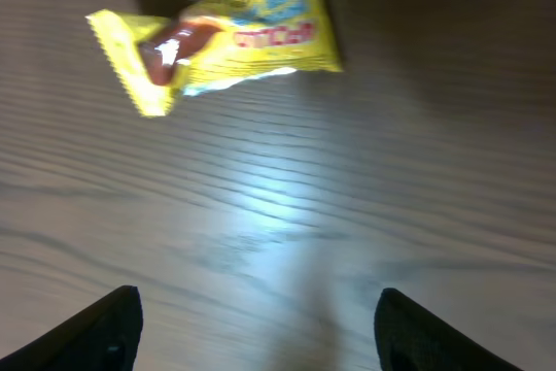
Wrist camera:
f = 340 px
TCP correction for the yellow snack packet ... left 0.009m, then up 0.064m
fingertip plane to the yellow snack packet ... 0.092m
